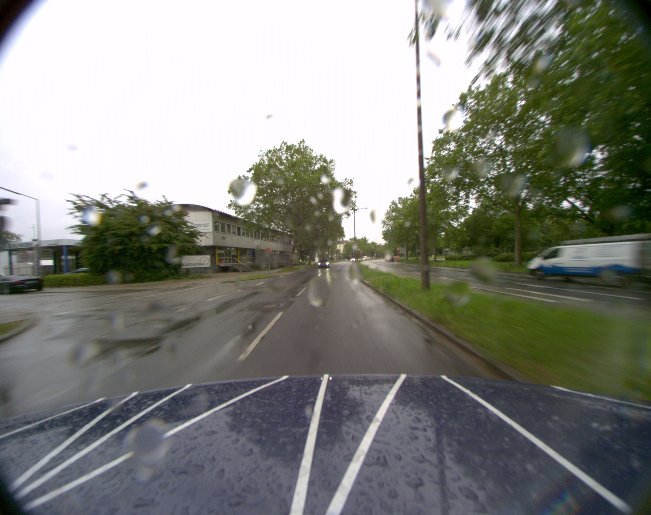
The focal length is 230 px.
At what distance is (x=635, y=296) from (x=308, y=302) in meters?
11.8

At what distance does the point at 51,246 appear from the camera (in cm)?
2900

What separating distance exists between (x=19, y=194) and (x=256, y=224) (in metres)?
20.3

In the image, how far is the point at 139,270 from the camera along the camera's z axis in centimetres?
2037

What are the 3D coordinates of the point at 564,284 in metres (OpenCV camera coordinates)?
(12.40, 1.25, 11.90)

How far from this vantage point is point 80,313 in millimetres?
7901

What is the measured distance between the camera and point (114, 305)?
9.25 m

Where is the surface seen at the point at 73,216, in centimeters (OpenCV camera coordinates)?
(-2060, -351, 1857)

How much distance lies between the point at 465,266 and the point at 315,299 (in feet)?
78.9

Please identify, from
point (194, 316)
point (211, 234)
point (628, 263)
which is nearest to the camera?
point (194, 316)

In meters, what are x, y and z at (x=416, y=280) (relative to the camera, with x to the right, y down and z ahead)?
(4.53, 1.04, 11.56)

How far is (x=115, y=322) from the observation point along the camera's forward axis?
6670 millimetres

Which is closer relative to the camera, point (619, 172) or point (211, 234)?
point (619, 172)

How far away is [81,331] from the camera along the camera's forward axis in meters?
5.78

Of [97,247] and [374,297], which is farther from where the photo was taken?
[97,247]

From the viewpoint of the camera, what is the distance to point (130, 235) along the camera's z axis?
1951 cm

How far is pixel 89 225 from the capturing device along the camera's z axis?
2028 cm

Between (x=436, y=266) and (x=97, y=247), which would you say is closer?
(x=97, y=247)

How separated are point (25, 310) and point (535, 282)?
80.0 ft

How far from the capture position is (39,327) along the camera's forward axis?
20.8ft

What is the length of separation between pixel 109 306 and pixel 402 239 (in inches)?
2362

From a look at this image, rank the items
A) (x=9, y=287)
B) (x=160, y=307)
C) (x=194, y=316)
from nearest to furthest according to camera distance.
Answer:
(x=194, y=316) < (x=160, y=307) < (x=9, y=287)

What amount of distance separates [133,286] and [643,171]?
122 feet
